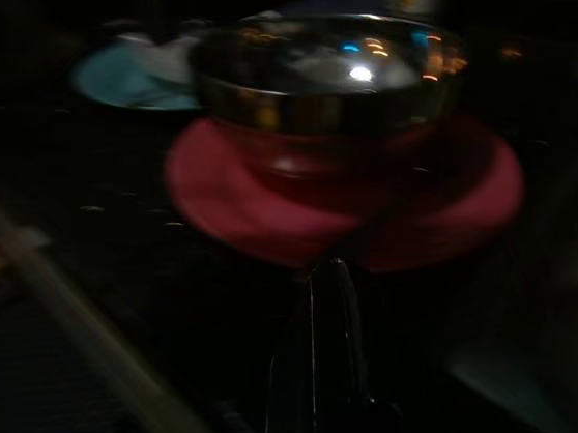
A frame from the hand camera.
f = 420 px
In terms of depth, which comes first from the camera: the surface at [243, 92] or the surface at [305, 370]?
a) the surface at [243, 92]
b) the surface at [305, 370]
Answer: b
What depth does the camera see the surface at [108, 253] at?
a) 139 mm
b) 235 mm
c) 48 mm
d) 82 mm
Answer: b
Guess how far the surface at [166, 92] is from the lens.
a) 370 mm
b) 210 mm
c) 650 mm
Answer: a
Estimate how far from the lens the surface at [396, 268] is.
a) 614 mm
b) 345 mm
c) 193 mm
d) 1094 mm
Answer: c
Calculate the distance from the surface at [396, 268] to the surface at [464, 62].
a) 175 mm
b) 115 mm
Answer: b
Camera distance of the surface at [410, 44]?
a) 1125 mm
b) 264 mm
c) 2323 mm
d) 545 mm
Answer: b
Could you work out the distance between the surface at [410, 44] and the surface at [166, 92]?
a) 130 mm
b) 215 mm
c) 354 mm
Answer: b
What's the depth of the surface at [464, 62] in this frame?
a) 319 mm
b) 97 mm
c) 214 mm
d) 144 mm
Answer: c
